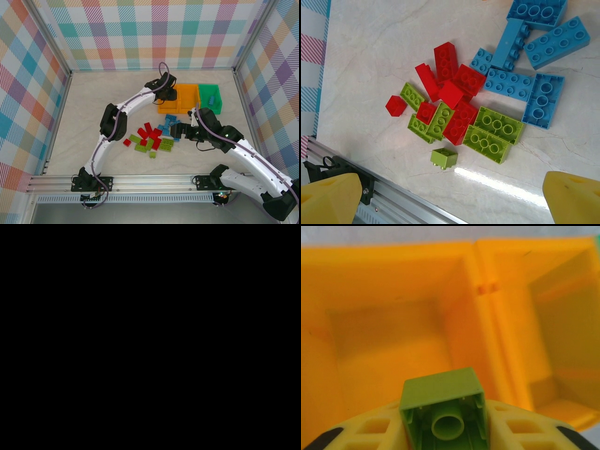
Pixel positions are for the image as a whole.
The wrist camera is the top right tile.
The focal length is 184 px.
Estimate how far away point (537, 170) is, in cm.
23.9
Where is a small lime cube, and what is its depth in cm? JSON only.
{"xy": [444, 158], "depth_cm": 28.4}
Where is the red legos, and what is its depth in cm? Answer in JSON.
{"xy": [445, 60], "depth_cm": 30.5}
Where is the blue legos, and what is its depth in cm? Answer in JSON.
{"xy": [555, 35], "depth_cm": 21.3}
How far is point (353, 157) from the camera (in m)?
0.486
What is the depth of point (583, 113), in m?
0.214
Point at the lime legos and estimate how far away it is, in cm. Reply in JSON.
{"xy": [499, 125], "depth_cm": 25.8}
